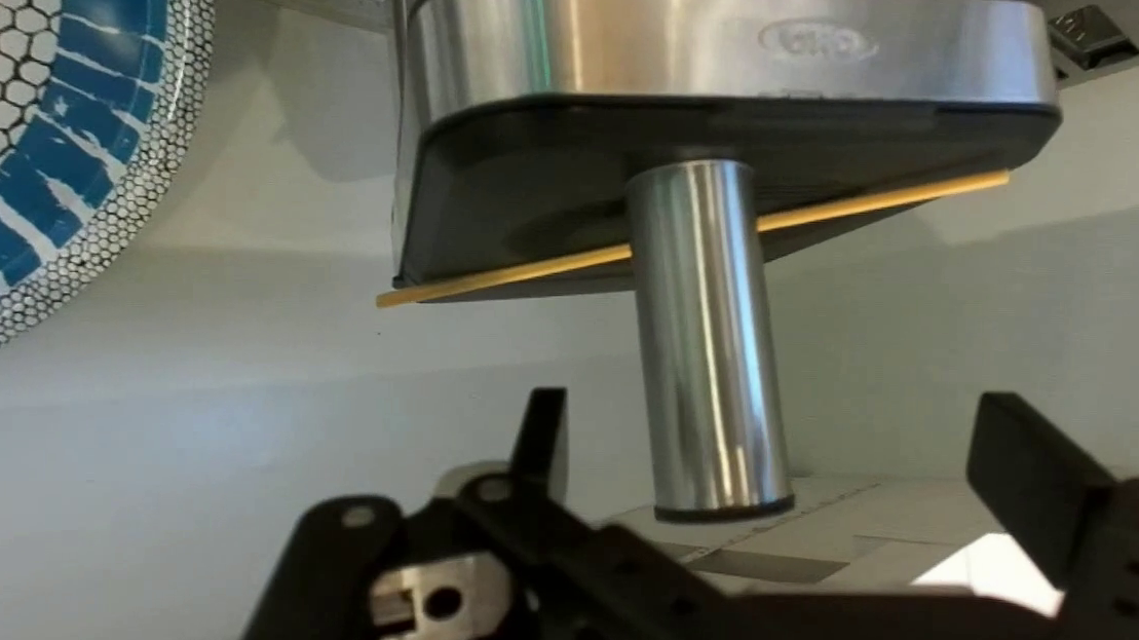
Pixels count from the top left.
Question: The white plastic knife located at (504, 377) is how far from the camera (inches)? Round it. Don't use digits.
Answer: no white plastic knife in view

